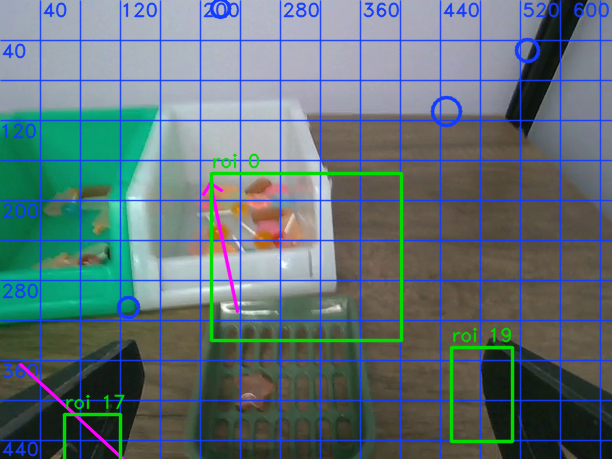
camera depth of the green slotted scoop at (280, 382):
212 millimeters
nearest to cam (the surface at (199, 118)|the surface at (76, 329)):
the surface at (76, 329)
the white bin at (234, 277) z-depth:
227 millimeters
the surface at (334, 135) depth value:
459 millimeters
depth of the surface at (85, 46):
476 millimeters
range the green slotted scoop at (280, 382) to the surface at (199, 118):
233 millimeters
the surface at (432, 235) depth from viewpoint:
315 millimeters
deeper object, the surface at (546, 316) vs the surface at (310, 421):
the surface at (546, 316)
